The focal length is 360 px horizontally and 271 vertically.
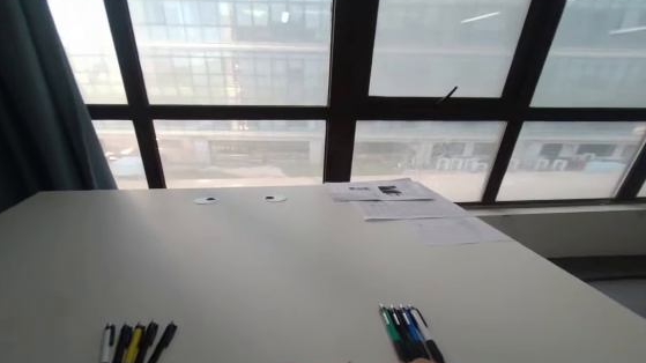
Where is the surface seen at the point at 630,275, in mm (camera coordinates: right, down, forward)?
(1618, 664, 1920)

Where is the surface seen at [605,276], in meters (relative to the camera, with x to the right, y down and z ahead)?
(1.510, 0.681, 1.940)

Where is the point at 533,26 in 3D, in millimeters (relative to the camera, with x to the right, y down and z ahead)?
(818, -796, 1565)

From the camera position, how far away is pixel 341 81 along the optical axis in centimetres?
150.1

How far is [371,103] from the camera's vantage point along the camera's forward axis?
1608 mm

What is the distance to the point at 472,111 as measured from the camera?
5.609ft

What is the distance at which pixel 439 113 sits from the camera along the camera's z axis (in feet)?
5.487

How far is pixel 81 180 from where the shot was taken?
1307 mm

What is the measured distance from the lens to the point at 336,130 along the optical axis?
153.7cm

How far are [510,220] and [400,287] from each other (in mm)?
1524

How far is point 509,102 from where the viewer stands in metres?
1.661

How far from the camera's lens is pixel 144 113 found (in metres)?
1.436

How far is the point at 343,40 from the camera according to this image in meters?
1.436
